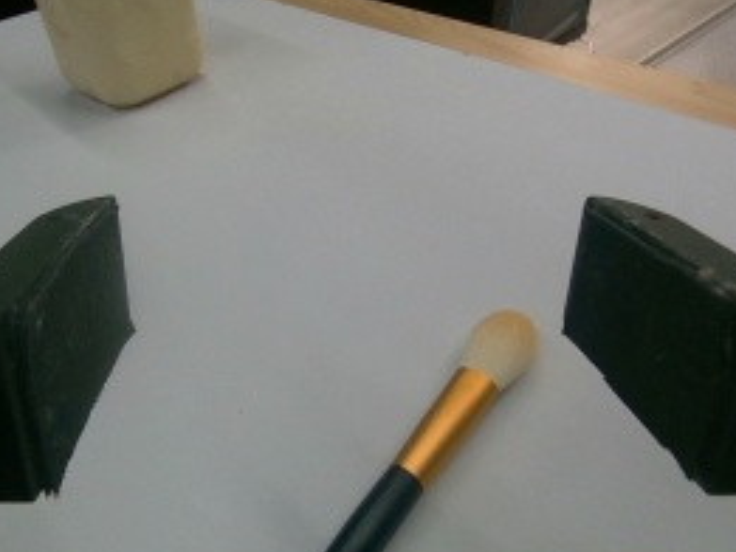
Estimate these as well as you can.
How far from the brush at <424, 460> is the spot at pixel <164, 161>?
about 23.8cm
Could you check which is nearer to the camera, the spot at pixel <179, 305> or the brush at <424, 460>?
the brush at <424, 460>
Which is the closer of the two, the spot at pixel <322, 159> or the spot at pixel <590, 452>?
the spot at pixel <590, 452>
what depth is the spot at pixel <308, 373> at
about 22.4cm
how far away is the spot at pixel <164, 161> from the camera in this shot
about 34.2cm
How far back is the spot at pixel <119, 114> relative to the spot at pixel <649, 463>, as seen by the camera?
about 19.8cm
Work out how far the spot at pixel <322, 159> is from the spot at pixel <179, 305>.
about 12.7cm
